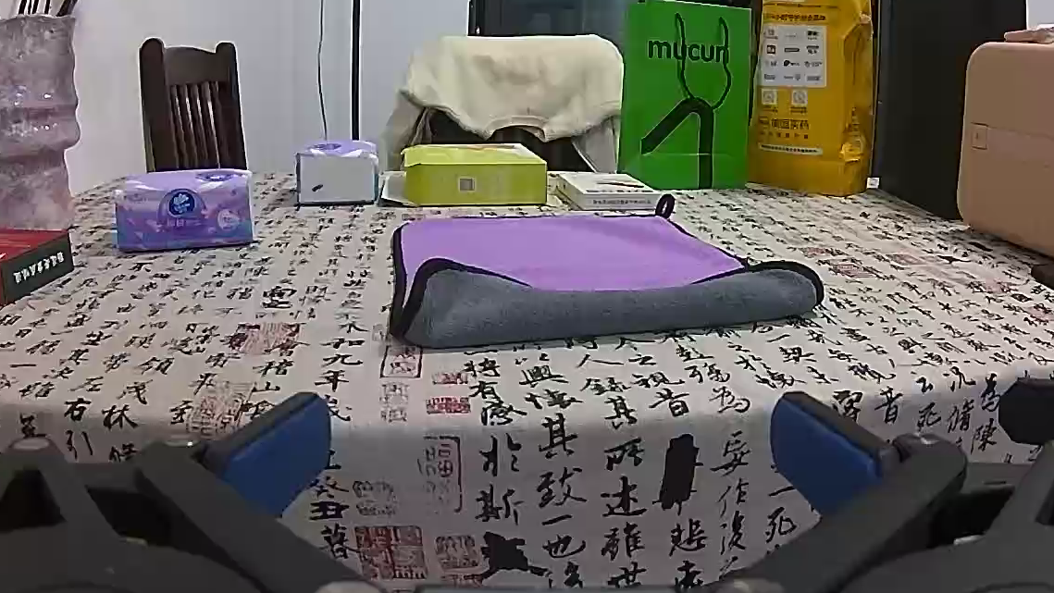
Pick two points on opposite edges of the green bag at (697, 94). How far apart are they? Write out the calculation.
Physical size ≈ 18.1 cm
Endpoints: (626, 92), (749, 97)
Size in pixels = √((749 - 626)² + (97 - 92)²) = 123 px
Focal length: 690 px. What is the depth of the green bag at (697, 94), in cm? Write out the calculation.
Distance from the camera = focal length · physical size / size in pixels = 690 · 18.1 / 123 = 101.5 cm
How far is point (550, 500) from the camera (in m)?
0.325
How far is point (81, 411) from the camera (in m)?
0.288
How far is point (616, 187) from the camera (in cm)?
82.9
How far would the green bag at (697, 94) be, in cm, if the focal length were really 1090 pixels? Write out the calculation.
Distance from the camera = focal length · physical size / size in pixels = 1090 · 18.1 / 123 = 160.4 cm
